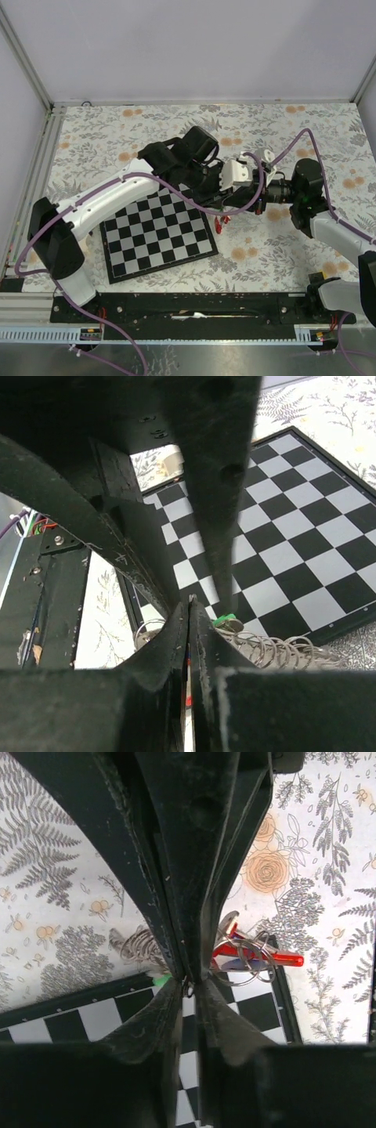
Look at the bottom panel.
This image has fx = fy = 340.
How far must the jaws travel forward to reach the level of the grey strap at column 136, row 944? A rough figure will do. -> 13 centimetres
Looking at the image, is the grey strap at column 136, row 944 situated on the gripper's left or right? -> left
